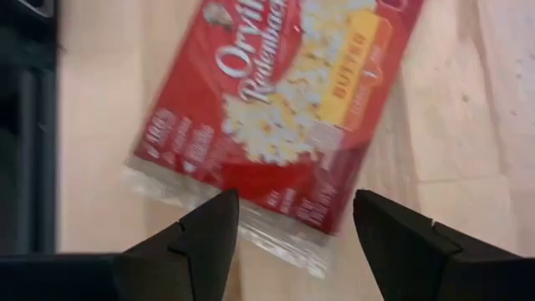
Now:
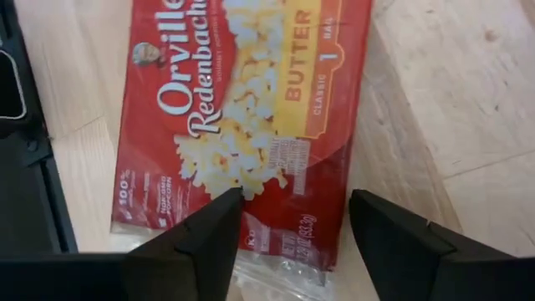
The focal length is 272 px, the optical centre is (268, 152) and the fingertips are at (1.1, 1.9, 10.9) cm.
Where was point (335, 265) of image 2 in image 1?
[339, 232]
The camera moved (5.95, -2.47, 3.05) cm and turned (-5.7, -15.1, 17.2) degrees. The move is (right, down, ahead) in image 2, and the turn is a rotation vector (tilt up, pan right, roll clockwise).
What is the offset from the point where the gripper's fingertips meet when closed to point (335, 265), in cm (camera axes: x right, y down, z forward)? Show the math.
In image 1: (339, 232)
Lens distortion: small
With the camera's turn undone = (339, 232) rotated by (5.7, 15.1, -17.2) degrees = (439, 173)
Disparity in x = 439 − 335 = 104 px
Pixels from centre = 439 − 268 = 171 px
Depth = (focal length × move right − pixels from centre × move ahead) ÷ disparity = (272 × 5.95 − 171 × 3.05) ÷ 104 = (1618.4 − 521.55) ÷ 104 = 1096.85 ÷ 104 = 10.5 cm
Right of the camera = (x − centre x) × depth ÷ focal length = (335 − 268) × 10.5 ÷ 272 = 2.6 cm
Down from the camera = (y − centre y) × depth ÷ focal length = (265 − 152) × 10.5 ÷ 272 = 4.4 cm
Offset = (right, down, depth) − fingertips = (2.6, 4.4, 10.5) − (1.1, 1.9, 10.9) = (1.5, 2.5, -0.4) cm
If I closed now, would that point be between the fingertips? no
